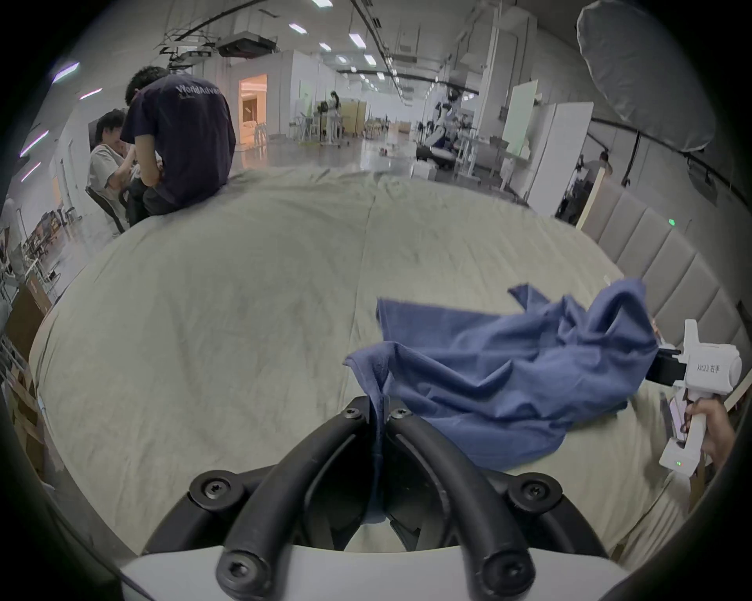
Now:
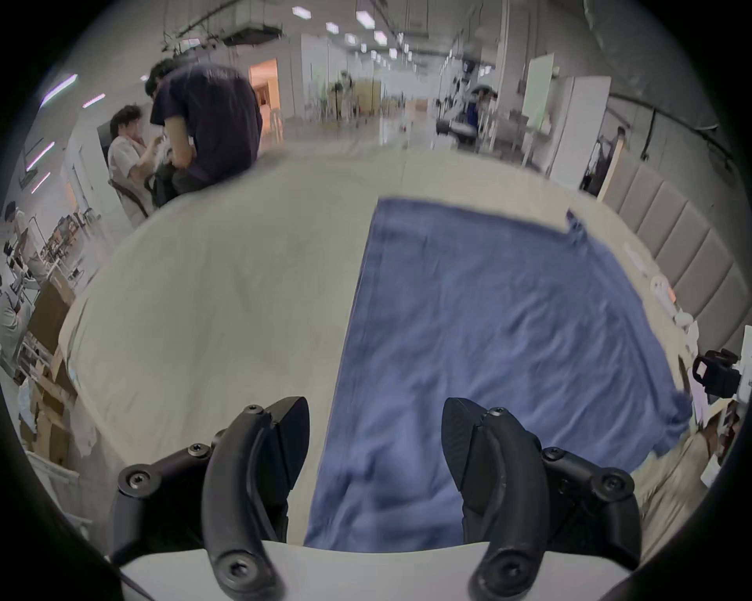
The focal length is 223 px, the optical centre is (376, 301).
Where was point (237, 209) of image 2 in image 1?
[196, 240]
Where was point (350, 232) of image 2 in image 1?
[306, 278]
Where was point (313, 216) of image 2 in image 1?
[269, 256]
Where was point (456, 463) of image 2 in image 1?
on the gripper
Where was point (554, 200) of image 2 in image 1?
[535, 229]
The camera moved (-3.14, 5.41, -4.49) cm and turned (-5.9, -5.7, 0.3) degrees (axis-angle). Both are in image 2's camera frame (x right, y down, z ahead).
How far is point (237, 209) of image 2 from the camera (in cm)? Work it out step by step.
Match in image 1: (196, 240)
Lens distortion: too large to triangulate
Depth ~ 49.5 cm
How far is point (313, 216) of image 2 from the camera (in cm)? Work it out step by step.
Match in image 1: (269, 256)
Lens distortion: too large to triangulate
Depth ~ 43.7 cm
